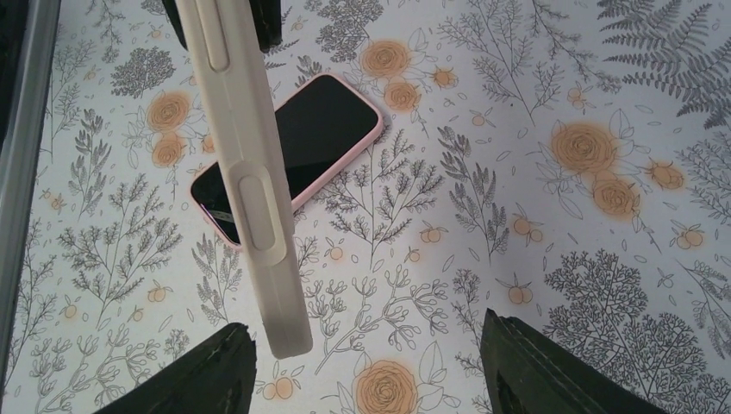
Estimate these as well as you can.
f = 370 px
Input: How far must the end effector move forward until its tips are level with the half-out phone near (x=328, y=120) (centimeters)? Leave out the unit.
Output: 22
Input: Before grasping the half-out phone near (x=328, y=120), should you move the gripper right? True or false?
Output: False.
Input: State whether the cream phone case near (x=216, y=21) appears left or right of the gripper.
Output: left
